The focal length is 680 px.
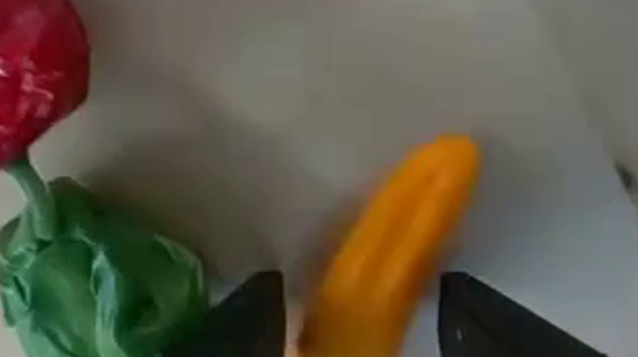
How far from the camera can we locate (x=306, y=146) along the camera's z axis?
0.101 m

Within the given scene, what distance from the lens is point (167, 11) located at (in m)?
0.091

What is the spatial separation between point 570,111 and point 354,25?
3.5 centimetres

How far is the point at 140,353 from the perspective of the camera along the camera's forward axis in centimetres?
9.1

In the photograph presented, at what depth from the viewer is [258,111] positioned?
3.86 inches

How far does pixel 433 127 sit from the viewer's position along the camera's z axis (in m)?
0.101

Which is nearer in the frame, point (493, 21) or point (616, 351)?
point (493, 21)

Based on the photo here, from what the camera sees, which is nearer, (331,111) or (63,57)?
(63,57)

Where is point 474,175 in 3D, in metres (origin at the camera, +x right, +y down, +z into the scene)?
(0.023, 0.000, 0.101)

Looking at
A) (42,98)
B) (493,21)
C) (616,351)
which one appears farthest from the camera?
(616,351)

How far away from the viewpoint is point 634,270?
11.3 cm

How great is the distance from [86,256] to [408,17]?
0.180ft

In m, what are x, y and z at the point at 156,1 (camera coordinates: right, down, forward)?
(-0.022, -0.024, 0.091)

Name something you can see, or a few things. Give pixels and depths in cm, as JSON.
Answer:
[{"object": "orange pepper", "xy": [379, 279], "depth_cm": 10.3}, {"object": "green stem", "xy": [30, 187], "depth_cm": 8.6}]

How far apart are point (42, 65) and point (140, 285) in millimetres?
34

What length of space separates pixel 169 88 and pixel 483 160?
0.157ft

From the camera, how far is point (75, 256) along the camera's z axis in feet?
0.296

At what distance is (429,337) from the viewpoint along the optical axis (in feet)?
0.383
